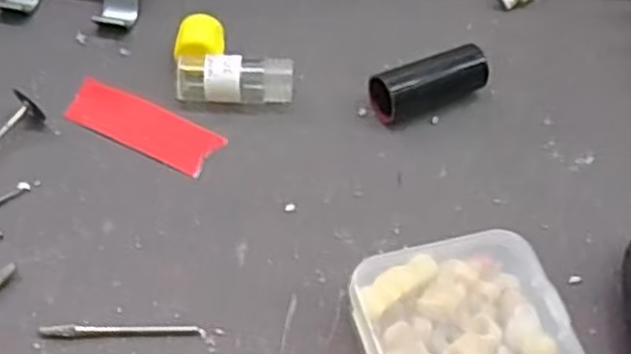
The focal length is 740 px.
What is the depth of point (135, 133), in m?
0.28
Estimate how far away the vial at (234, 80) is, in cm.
27.5
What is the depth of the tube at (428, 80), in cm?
26.8
